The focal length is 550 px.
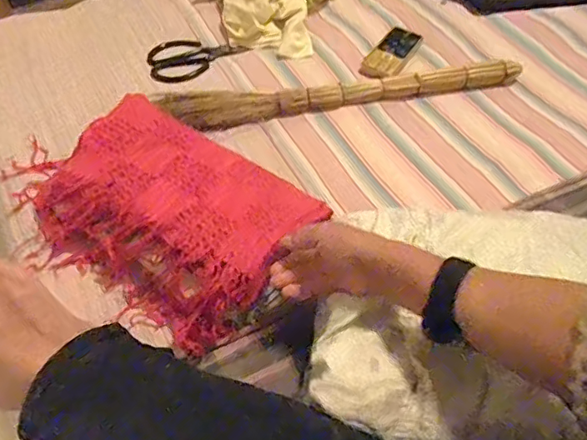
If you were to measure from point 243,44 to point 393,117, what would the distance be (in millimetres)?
291

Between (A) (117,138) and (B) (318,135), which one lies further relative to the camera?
(B) (318,135)

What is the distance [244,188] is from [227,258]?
0.10 metres

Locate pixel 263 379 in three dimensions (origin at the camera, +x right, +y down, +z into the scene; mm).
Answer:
(-34, 176, 611)

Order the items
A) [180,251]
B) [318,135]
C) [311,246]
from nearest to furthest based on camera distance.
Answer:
[311,246] < [180,251] < [318,135]

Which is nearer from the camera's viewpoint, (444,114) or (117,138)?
(117,138)

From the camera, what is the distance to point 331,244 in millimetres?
541

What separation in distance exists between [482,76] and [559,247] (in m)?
0.35

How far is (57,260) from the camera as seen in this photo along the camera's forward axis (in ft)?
2.37

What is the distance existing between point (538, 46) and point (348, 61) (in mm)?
316

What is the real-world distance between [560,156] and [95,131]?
64.1 centimetres

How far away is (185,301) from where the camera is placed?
64.2 centimetres

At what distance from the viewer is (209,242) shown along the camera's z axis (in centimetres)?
62.8

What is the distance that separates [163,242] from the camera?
25.67 inches

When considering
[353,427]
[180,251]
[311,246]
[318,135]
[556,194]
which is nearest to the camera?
[353,427]

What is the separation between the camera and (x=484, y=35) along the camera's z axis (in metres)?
0.91

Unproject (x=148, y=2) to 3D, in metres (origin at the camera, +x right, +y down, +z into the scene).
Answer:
(-0.280, -0.418, 1.039)

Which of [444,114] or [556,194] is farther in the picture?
[444,114]

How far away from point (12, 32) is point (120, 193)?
525mm

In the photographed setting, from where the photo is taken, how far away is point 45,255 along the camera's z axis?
72.9 cm

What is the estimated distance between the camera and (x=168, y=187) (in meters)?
0.68

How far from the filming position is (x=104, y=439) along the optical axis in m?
0.48

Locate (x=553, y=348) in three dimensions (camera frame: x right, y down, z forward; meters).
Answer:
(0.183, 0.091, 0.394)
